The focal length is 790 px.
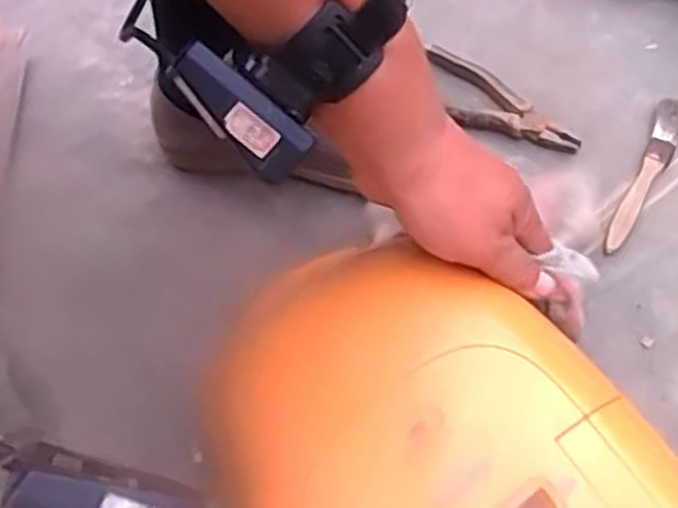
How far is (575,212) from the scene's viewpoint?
1.896 ft

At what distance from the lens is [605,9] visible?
2.264 feet

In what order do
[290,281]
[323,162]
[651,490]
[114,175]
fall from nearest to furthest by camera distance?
[651,490]
[290,281]
[323,162]
[114,175]

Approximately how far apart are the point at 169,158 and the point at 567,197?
0.335 m

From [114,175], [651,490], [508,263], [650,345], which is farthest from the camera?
[114,175]

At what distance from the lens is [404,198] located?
400 millimetres

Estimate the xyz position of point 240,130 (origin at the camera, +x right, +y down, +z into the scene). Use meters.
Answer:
(-0.043, -0.056, 0.374)

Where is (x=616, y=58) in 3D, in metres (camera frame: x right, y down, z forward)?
(0.243, -0.173, 0.667)

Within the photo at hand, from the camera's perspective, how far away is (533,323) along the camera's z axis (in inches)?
16.40

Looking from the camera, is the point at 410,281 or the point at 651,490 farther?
the point at 410,281

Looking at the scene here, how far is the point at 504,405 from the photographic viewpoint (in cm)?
37.4

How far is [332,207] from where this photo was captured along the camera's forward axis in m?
0.664

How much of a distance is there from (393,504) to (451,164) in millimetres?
166

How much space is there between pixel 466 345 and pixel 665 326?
0.242 metres

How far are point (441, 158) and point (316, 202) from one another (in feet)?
0.943

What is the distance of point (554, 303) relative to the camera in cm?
45.2

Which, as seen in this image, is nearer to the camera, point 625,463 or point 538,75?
point 625,463

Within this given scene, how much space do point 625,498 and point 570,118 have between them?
0.383 metres

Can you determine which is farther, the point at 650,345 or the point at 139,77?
the point at 139,77

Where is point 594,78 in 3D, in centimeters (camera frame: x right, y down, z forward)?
(22.0, -15.3, 65.9)

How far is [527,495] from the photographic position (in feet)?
1.153

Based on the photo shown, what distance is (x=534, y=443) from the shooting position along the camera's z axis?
1.186 feet

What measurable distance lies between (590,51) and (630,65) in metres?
0.038
